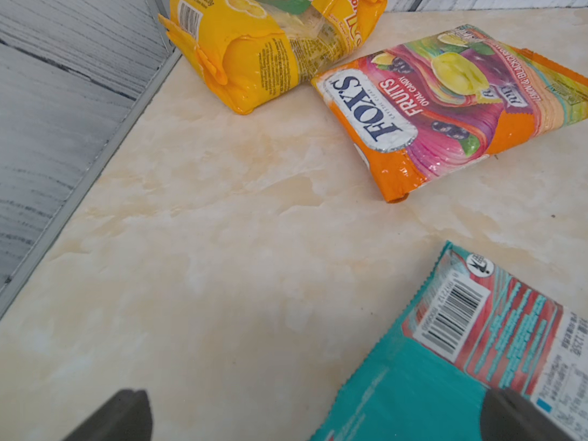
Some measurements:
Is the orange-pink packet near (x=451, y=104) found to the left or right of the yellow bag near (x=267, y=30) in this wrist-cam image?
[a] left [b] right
b
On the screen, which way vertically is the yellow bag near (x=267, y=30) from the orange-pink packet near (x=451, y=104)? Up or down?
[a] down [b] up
b
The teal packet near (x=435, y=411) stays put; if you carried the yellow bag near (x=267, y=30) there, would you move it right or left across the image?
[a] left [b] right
b
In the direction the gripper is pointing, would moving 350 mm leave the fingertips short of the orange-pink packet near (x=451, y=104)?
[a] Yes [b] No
b
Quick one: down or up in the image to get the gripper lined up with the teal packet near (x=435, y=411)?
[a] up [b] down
b
